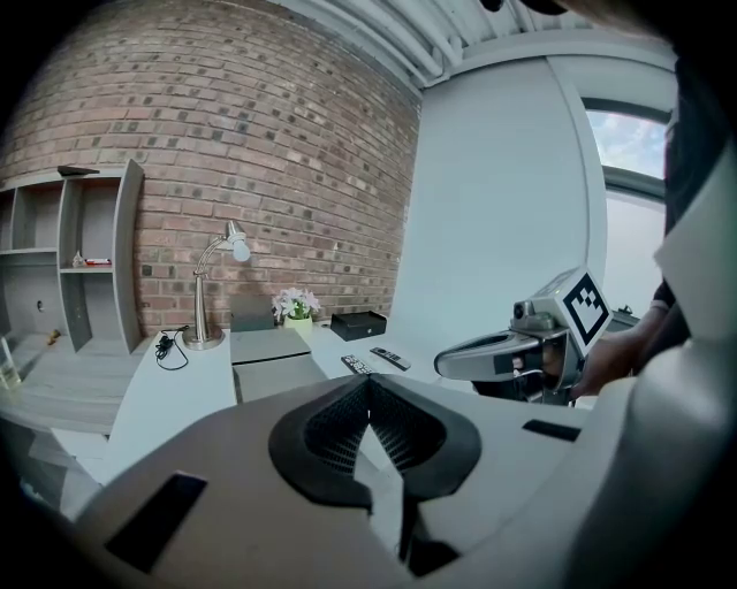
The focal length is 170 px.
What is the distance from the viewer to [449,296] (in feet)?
3.166

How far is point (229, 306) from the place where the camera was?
0.546 meters

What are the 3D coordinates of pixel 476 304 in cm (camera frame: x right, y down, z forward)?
(59.7, 7.0, 84.9)

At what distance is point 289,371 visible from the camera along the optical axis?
44.0 centimetres

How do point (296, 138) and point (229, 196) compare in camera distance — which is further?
point (296, 138)

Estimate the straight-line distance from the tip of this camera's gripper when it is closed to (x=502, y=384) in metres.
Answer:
0.158

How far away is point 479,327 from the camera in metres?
0.830

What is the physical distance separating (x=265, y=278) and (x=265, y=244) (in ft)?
0.477

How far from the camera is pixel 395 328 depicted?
3.342 feet

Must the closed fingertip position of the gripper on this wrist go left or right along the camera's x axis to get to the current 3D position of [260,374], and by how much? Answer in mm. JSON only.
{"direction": "left", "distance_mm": 291}

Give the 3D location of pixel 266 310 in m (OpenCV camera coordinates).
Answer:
(-0.394, 0.074, 0.635)

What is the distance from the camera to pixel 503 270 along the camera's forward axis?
29.31 inches

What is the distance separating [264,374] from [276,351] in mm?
87

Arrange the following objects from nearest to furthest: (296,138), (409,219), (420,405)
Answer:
(420,405) < (296,138) < (409,219)

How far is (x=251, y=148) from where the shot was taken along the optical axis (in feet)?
1.628

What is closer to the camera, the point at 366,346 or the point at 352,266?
the point at 366,346

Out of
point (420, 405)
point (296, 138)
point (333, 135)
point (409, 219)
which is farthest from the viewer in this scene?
point (409, 219)

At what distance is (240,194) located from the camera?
1.743 ft

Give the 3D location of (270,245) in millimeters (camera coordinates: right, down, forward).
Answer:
(-399, -192, 661)

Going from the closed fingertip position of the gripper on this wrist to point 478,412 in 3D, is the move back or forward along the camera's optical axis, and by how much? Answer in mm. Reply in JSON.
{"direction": "back", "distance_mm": 60}

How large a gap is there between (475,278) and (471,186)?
0.548 meters

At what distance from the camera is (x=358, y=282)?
1022mm

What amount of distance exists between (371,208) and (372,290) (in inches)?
19.72

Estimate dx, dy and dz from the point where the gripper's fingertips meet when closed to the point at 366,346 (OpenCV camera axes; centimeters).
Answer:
(-0.4, 18.3, 61.1)

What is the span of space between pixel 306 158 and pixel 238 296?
26.01 inches

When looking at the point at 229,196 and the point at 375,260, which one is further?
the point at 375,260

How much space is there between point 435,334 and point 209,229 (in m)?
1.245
